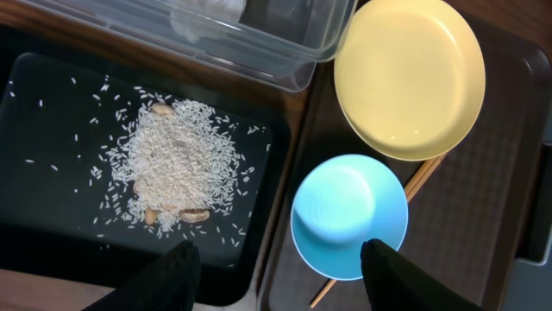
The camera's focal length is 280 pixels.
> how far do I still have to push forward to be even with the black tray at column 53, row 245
12.6 cm
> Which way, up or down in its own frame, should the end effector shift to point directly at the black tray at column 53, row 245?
down
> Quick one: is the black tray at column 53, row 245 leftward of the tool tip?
yes
